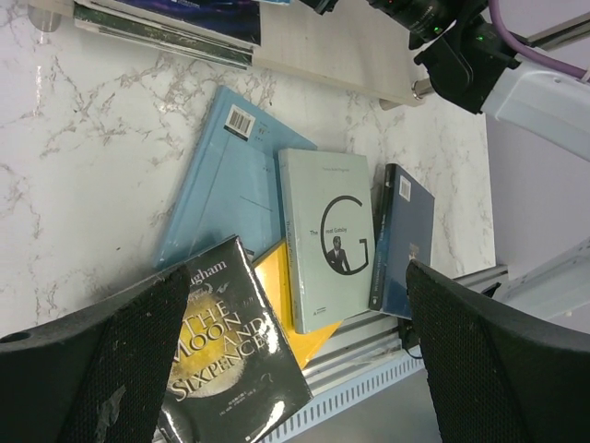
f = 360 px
**does the gripper need to shift left to line up with the black book located at [231, 351]**
yep

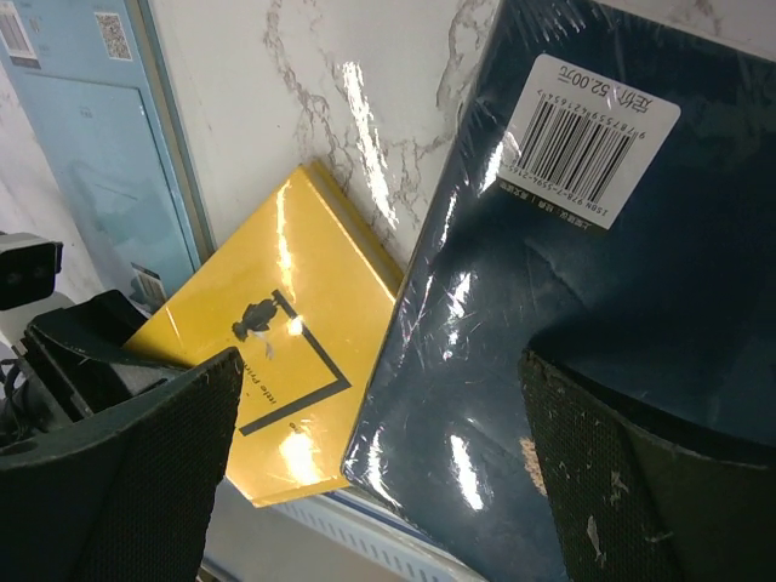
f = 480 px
**does the gripper need to shift left to line up with the navy book located at [547, 280]**
nope

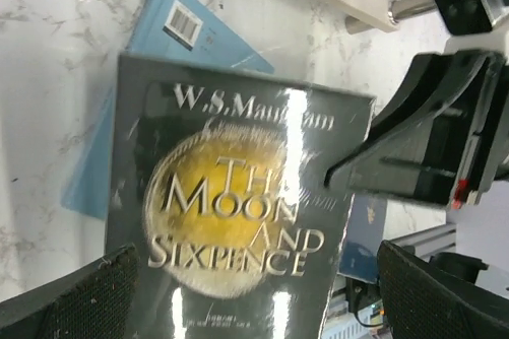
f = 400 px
**does the gripper need to shift left to line up with the light blue book located at [163, 45]**
yep

